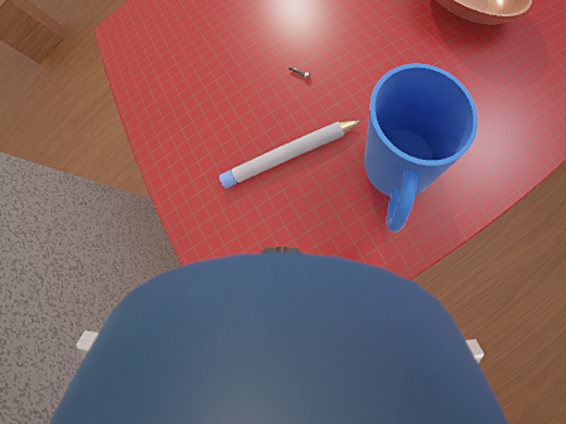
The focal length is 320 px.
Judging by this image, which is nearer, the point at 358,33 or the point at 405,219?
the point at 405,219

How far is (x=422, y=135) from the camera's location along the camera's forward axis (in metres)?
0.268

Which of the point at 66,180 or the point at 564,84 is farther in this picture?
the point at 66,180

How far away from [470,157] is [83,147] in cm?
157.0

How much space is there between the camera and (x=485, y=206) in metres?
0.257

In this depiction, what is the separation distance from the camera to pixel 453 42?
282 millimetres

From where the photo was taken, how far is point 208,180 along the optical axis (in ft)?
1.048

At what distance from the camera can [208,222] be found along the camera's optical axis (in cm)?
31.4

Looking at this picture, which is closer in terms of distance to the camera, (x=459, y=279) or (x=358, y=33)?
(x=358, y=33)

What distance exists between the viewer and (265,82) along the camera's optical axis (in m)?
0.321

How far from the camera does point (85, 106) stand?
1.348 meters

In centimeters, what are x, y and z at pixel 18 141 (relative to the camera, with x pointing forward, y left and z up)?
(147.9, 167.4, 44.8)

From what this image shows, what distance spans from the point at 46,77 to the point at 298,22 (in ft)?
6.666

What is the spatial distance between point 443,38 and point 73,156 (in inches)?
62.79

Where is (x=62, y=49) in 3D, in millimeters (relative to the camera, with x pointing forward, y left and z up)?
(1501, 1415, 1046)

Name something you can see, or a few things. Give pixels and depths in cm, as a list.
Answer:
- marker (285, 152): 29.0 cm
- mug (420, 130): 26.3 cm

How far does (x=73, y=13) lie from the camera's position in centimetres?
155.2

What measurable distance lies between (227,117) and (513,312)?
3.548 feet
